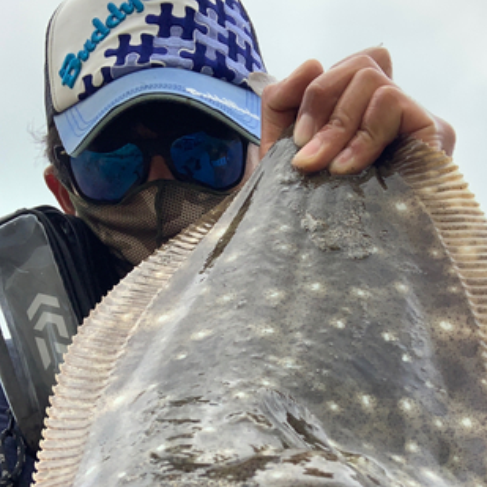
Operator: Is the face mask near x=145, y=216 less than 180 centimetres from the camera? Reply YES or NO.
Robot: YES
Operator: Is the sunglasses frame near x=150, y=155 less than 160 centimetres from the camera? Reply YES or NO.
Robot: YES
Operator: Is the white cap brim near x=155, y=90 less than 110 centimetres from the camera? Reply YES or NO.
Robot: YES
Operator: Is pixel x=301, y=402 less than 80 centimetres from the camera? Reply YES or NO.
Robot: YES
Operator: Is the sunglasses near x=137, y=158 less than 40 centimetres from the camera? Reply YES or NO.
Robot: NO
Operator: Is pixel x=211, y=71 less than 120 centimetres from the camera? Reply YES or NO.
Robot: YES
